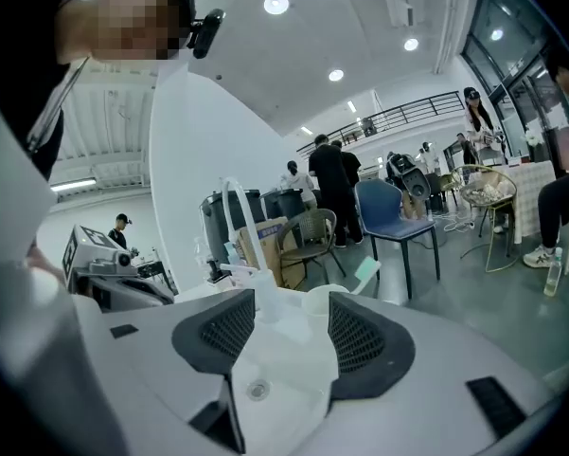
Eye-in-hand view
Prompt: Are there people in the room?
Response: Yes, several people are standing or sitting around the room.

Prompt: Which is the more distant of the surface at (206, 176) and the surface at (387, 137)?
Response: The surface at (387, 137).

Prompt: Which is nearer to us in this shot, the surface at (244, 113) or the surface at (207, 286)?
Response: The surface at (207, 286).

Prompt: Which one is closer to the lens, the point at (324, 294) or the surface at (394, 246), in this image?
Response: The point at (324, 294).

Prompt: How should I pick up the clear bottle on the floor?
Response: Grip it gently around its middle and keep it upright, in case there is liquid inside.

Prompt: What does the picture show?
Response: A wide-angle view past a gripper's dark textured pads shows a bright, high-ceilinged room with people, chairs, dark bins and a railed upper level.

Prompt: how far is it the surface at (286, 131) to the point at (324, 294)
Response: About 7.94 m.

